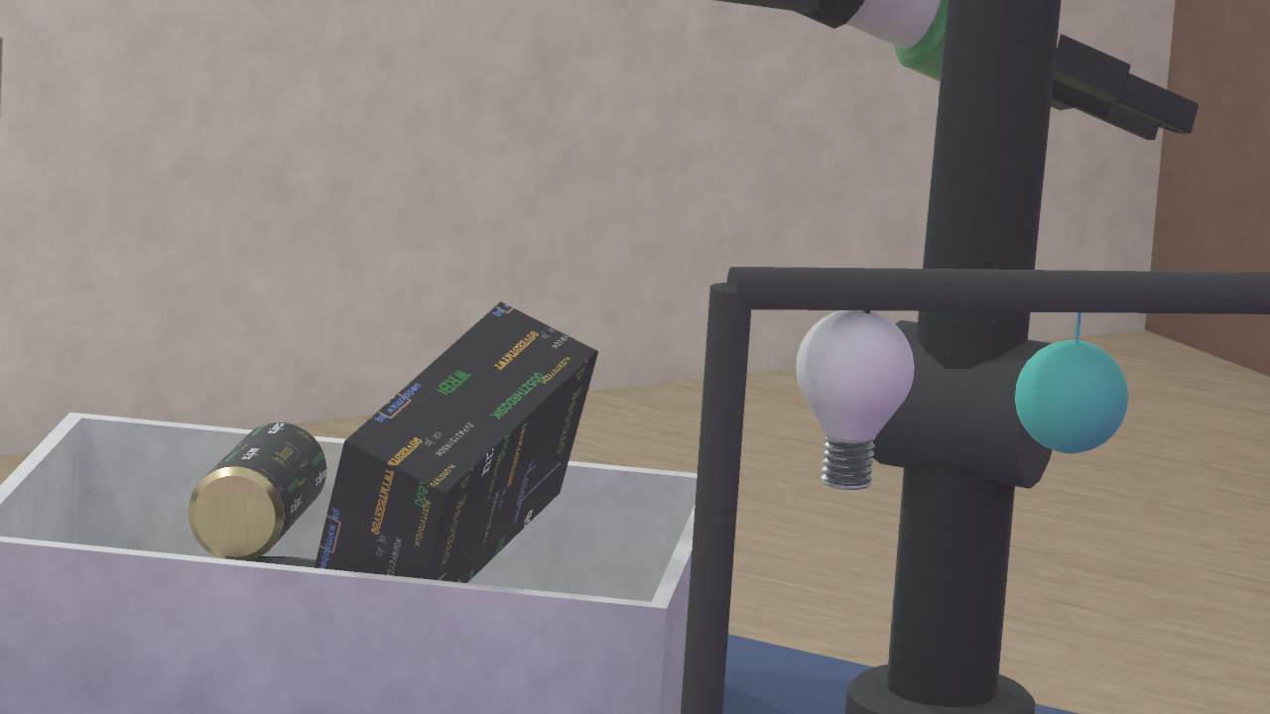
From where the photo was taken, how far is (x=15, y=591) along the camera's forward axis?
262.9cm

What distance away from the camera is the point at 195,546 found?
287.6cm

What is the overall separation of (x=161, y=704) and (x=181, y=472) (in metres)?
0.26

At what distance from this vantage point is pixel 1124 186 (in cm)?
725.5

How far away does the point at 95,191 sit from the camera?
6.30 m

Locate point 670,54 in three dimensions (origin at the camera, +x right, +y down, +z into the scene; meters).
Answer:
(0.048, -0.410, 6.744)

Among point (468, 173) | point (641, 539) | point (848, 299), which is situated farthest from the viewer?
point (468, 173)

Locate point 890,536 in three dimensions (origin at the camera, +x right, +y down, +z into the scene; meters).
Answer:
(0.318, 0.224, 6.217)

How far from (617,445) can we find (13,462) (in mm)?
803

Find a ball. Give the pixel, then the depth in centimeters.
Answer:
(1072,397), 248.0 centimeters

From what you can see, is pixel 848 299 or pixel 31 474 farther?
pixel 31 474

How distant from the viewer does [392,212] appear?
6.56 metres

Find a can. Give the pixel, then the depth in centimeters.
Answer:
(257, 492), 269.8 centimeters

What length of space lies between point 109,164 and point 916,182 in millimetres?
1290

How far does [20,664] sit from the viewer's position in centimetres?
263.8

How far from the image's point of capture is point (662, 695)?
2.60m

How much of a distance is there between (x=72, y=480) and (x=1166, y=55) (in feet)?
14.90

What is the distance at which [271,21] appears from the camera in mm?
6382

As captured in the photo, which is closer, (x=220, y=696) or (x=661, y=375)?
(x=220, y=696)
